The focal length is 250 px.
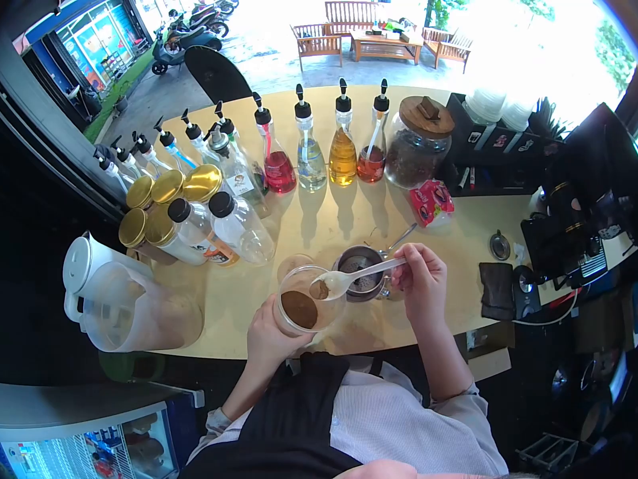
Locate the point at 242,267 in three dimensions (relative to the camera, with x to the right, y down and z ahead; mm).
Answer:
(-179, 65, 555)

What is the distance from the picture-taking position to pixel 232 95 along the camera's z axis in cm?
90.4

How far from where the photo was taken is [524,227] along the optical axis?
0.543m

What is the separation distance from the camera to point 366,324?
0.495 m

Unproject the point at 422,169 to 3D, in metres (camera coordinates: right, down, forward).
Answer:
(0.248, -0.168, 0.536)

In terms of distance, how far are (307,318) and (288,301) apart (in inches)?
2.15

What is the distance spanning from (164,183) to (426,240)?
62.8cm

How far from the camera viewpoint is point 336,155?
1.743 ft

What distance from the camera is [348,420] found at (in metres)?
0.233

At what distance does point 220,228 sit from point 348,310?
0.312m

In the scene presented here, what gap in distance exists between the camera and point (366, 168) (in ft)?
1.861

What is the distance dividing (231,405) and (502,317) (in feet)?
2.128

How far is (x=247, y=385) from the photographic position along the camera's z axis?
36.6 centimetres

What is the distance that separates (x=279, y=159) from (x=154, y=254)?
42.2cm

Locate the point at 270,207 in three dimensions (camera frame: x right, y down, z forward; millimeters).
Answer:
(-122, -81, 608)

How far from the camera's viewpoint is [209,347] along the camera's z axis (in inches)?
19.03

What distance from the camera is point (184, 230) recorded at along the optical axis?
44.3 cm
